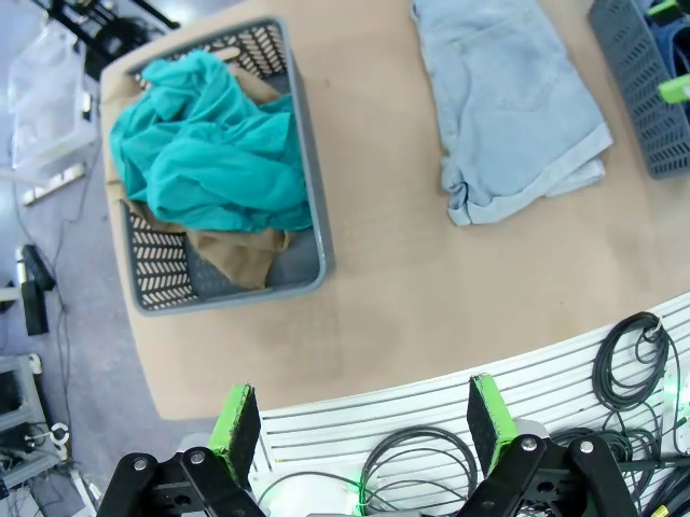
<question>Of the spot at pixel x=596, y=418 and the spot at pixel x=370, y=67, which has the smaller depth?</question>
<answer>When the spot at pixel x=596, y=418 and the spot at pixel x=370, y=67 are compared by distance to the camera, the closer is the spot at pixel x=370, y=67.</answer>
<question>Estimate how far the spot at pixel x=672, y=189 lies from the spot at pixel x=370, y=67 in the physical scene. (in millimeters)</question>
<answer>The distance from the spot at pixel x=370, y=67 to the spot at pixel x=672, y=189 is 475 mm.</answer>
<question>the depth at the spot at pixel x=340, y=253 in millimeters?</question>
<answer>The distance from the camera to the spot at pixel x=340, y=253 is 491 mm.</answer>
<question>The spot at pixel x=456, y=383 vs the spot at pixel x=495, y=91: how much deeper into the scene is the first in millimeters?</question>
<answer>The depth gap between the spot at pixel x=495, y=91 and the farther spot at pixel x=456, y=383 is 168 mm.</answer>
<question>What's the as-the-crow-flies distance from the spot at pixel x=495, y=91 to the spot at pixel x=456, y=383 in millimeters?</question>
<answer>The Euclidean distance from the spot at pixel x=495, y=91 to the spot at pixel x=456, y=383 measures 452 mm.</answer>
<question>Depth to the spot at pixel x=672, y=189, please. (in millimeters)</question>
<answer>Relative to the camera, the spot at pixel x=672, y=189 sits at a depth of 424 mm.</answer>
